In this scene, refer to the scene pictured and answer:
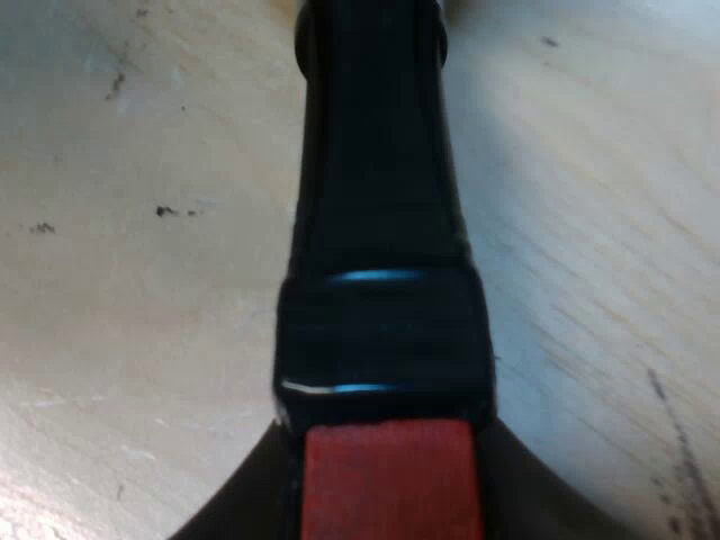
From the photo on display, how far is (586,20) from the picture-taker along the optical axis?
0.181 metres

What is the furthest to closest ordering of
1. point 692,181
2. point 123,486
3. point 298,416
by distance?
point 692,181 > point 123,486 > point 298,416

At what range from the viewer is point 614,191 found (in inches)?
6.35

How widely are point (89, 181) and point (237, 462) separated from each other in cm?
7.5

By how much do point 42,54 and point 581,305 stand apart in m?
0.145

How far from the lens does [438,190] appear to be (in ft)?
0.326

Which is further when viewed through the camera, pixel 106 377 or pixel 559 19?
pixel 559 19

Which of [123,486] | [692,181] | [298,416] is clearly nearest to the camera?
[298,416]

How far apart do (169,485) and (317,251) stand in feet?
0.220

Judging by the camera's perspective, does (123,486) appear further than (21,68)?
No

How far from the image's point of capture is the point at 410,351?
87 millimetres

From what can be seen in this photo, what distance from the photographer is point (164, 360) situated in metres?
0.145

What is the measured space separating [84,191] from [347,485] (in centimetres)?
11.1

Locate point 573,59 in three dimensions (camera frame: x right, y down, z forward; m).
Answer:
(0.052, -0.057, 0.176)

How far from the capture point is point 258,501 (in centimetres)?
7.5

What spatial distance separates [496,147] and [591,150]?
0.074ft

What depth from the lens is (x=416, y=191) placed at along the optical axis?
99 mm

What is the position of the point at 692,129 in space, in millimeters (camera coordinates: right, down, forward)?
(78, -37, 168)

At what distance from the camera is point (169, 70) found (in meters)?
0.173

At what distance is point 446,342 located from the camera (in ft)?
0.286

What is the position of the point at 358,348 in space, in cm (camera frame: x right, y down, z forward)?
(-0.1, 0.8, 8.7)

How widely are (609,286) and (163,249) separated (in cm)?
9.9

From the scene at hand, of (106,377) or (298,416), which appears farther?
(106,377)
